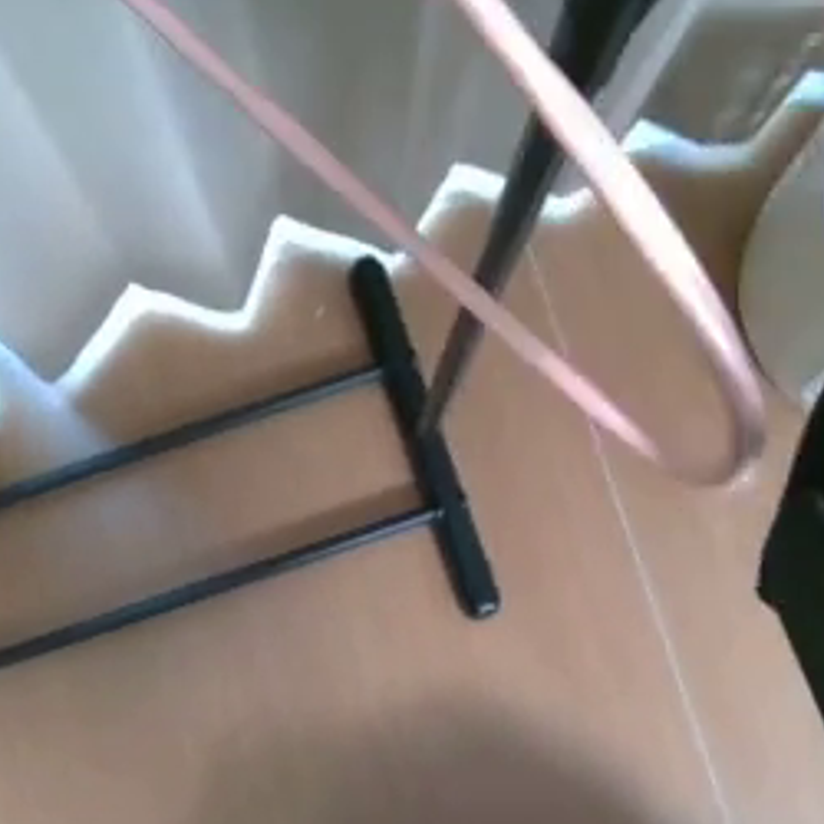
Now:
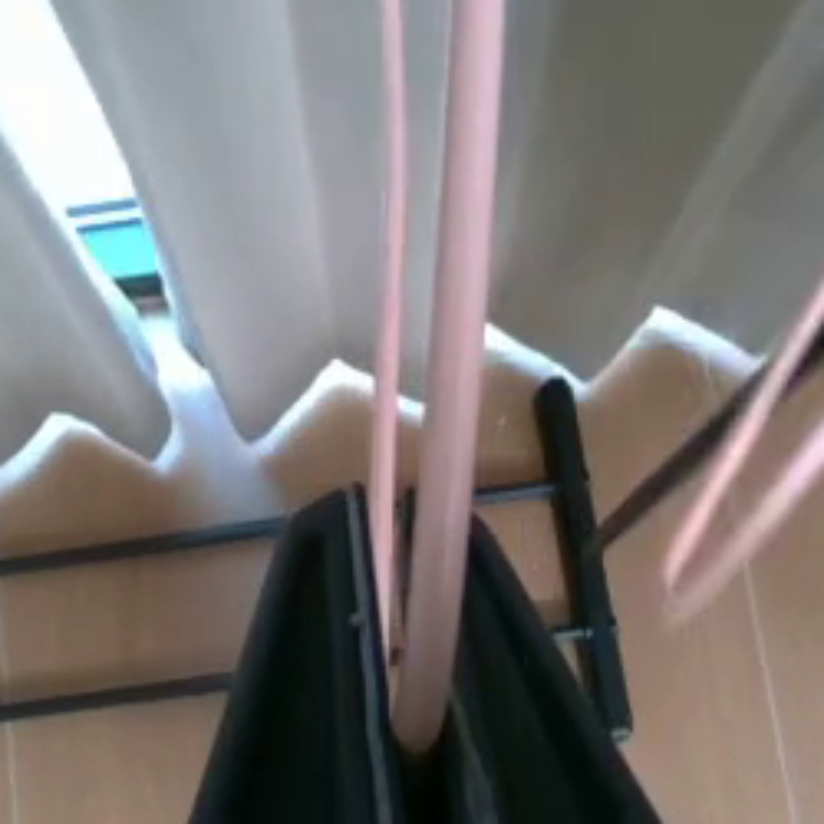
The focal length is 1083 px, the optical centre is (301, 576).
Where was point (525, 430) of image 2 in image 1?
[345, 316]
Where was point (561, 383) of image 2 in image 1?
[371, 262]
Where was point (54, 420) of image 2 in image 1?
out of view
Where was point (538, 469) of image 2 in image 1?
[364, 354]
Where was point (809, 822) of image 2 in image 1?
[687, 659]
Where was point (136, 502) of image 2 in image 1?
out of view
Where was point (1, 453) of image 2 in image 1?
out of view
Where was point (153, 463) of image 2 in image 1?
out of view
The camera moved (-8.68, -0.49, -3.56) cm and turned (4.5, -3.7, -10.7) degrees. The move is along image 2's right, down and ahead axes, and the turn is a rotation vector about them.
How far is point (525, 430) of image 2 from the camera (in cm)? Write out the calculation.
Same point in image 1: (345, 316)
Lens distortion: small
Without the rotation = (345, 316) rotated by (-4.5, 3.7, 10.7) degrees = (453, 422)
Parallax in x = 453 - 525 = -72 px
Pixels from centre = 453 - 301 = 152 px
Depth = (focal length * move right - pixels from centre * move ahead) / parallax = (1083 * (-8.68) - 152 * (-3.56)) / (-72) = (-9400.44 - (-541.12)) / (-72) = -8859.32 / (-72) = 123.0 cm
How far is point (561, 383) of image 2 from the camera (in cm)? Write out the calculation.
Same point in image 1: (371, 262)
Lens distortion: small
Without the rotation = (371, 262) rotated by (-4.5, 3.7, 10.7) degrees = (488, 374)
Parallax in x = 488 - 561 = -73 px
Pixels from centre = 488 - 301 = 187 px
Depth = (focal length * move right - pixels from centre * move ahead) / parallax = (1083 * (-8.68) - 187 * (-3.56)) / (-73) = (-9400.44 - (-665.72)) / (-73) = -8734.72 / (-73) = 119.7 cm
